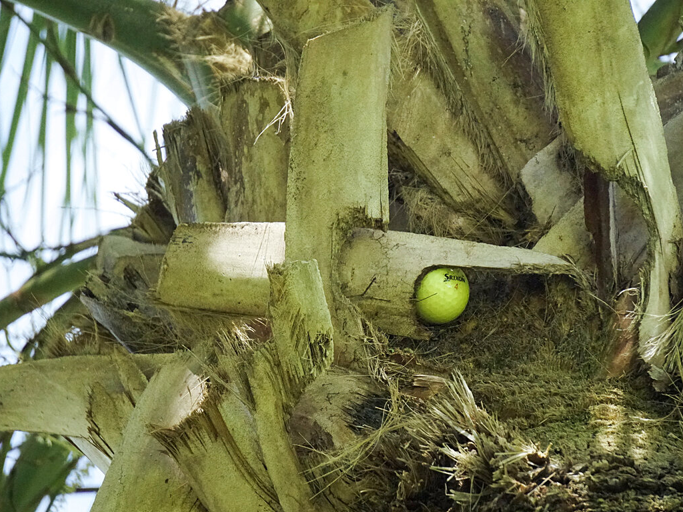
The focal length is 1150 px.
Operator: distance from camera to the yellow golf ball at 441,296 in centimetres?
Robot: ~78.7 centimeters
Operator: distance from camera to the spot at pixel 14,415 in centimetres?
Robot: ~90.9 centimeters
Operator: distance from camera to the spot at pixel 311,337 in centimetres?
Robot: ~66.9 centimeters
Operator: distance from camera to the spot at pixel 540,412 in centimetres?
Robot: ~71.7 centimeters
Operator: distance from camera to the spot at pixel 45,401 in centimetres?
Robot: ~89.2 centimeters
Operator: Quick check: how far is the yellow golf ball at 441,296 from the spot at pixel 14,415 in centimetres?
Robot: ~36.2 centimeters
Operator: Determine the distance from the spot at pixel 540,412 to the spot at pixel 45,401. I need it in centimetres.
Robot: ~39.5 centimeters
